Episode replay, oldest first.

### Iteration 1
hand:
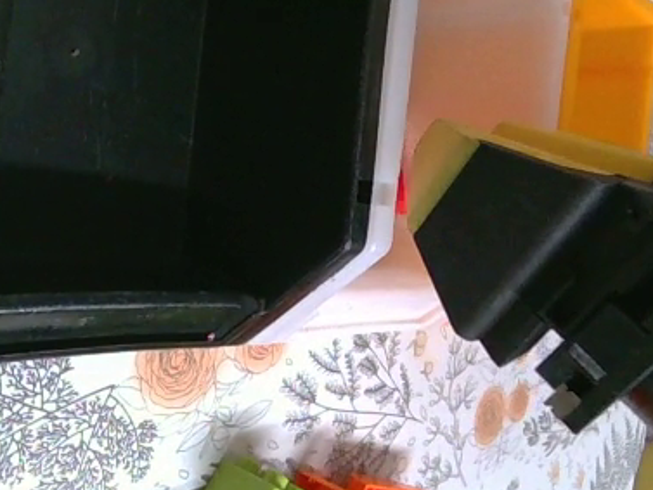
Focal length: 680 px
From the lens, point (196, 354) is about 10.2 inches away.
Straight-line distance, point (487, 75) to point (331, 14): 4.8 inches.
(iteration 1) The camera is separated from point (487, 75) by 11.8 inches.

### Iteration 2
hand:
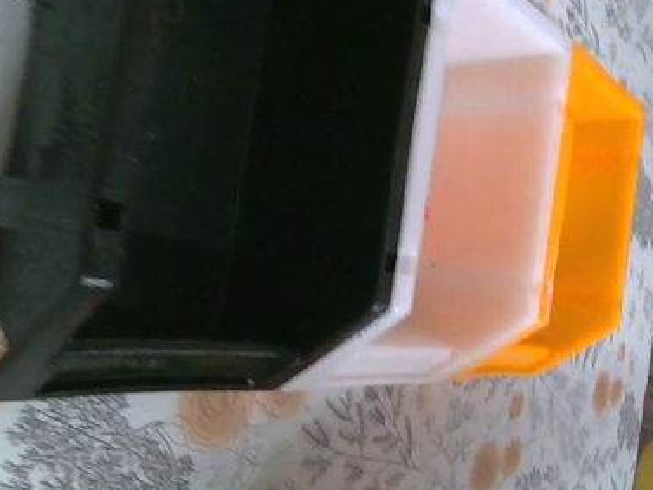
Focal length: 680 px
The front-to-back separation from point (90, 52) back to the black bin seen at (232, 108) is 4.1 inches.
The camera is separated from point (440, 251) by 14.0 inches.
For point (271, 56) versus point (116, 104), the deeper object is point (271, 56).
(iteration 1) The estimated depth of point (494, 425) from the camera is 17.9 inches.
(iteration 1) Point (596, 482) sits 24.2 inches from the camera.
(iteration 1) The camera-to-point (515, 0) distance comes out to 11.5 inches.
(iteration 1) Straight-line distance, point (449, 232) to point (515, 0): 5.8 inches.
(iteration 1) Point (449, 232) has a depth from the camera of 7.7 inches.
